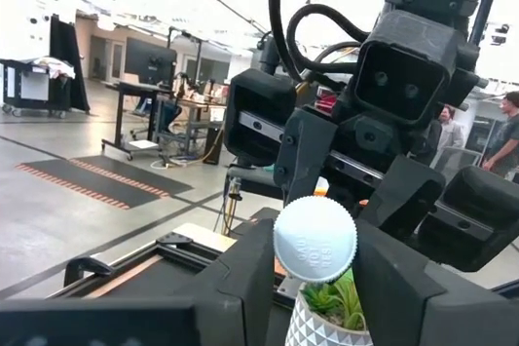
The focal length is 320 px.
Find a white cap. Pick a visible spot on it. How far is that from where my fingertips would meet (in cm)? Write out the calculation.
Where the fingertips would meet: at (313, 233), depth ≈ 11.0 cm
White cap: at (315, 230), depth ≈ 9.1 cm
Ahead = object depth − fingertip depth = 9.1 − 11.0 = -1.9 cm
Right of the fingertips ≈ -0.1 cm
Down from the fingertips ≈ -0.4 cm
Total distance = √(ahead² + right² + down²) = √((-1.9)² + (-0.1)² + (-0.4)²) = 1.9 cm
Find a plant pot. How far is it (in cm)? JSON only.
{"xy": [315, 335], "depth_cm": 40.3}
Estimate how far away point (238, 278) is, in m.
0.066
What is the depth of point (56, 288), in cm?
164.3
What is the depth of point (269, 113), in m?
0.204
